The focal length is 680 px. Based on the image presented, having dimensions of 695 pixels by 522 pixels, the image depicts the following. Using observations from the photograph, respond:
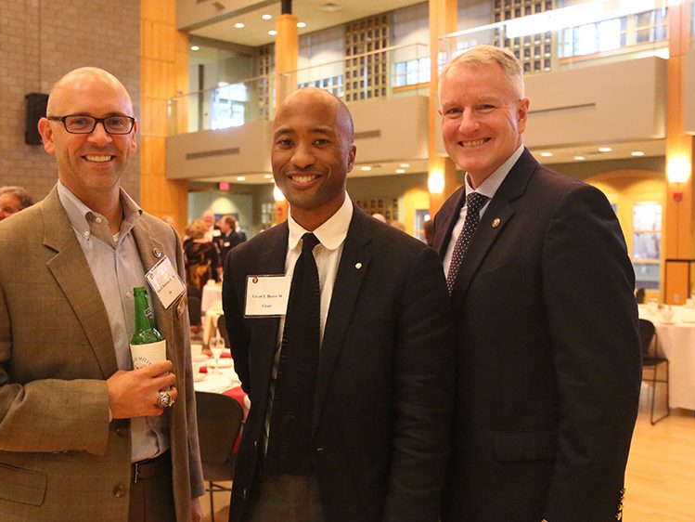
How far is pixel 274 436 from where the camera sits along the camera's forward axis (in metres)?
1.61

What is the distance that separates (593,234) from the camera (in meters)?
1.54

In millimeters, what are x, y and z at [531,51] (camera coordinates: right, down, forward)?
(2803, -3200, 10589)

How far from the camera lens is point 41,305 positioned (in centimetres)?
153

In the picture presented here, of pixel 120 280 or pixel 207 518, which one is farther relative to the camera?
pixel 207 518

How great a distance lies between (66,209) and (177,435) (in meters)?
0.64

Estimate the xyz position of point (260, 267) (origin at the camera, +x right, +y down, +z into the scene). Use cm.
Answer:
(-22, 2, 172)

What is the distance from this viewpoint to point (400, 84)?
1243 cm

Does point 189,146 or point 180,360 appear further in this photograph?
point 189,146

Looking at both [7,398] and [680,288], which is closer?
[7,398]

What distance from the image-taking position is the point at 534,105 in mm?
10655

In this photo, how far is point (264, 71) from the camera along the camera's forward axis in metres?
19.2

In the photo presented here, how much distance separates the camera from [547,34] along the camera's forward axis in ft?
34.2

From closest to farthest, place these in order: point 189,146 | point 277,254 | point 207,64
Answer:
1. point 277,254
2. point 189,146
3. point 207,64

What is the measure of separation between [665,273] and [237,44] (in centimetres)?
1322

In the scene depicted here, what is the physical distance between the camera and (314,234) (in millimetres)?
1672

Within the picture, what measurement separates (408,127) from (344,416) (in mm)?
11022

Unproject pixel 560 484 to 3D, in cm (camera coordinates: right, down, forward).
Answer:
(47, 49, 153)

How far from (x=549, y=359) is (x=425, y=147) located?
35.8 ft

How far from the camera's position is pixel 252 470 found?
1625mm

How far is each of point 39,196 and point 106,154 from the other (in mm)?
13278

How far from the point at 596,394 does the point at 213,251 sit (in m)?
7.96

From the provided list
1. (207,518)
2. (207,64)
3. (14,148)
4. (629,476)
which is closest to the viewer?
(207,518)
